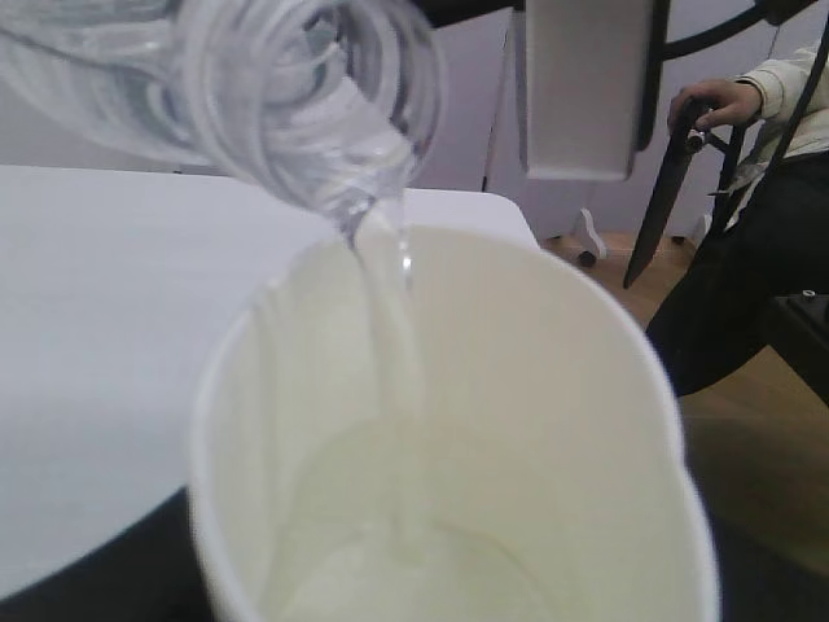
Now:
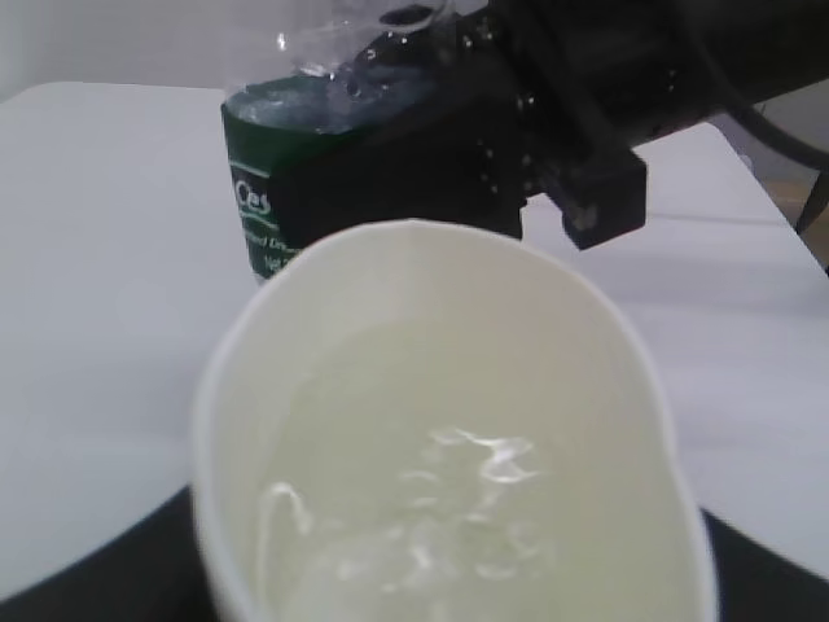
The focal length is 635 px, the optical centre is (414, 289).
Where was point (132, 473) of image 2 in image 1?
out of view
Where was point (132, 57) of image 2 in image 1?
out of view
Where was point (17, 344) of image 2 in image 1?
out of view
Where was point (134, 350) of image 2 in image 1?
out of view
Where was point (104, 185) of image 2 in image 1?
out of view
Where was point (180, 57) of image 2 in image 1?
out of view
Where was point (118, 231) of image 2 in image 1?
out of view
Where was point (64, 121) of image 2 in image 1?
out of view
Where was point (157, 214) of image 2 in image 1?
out of view
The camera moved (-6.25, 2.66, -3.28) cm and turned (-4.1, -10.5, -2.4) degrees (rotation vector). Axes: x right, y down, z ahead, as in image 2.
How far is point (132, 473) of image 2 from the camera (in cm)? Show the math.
Match in image 1: out of view, so can't triangulate
Depth by eye: about 22.2 cm
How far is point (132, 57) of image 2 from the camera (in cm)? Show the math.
Match in image 1: out of view, so can't triangulate
Depth by eye: about 55.6 cm
